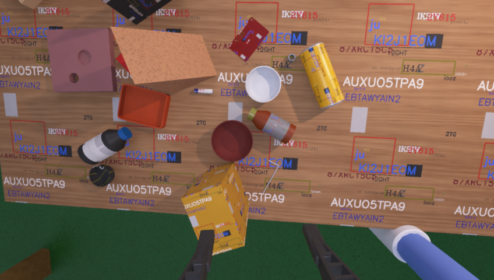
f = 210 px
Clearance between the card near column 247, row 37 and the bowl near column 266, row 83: 34 mm
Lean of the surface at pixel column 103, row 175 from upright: 90°
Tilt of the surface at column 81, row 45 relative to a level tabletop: 0°
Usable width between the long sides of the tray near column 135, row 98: 80 mm
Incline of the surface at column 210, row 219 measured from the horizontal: 0°
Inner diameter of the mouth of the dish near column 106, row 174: 54 mm
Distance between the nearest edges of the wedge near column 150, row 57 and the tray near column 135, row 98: 12 mm
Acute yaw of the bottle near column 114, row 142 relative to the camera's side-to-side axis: 28°
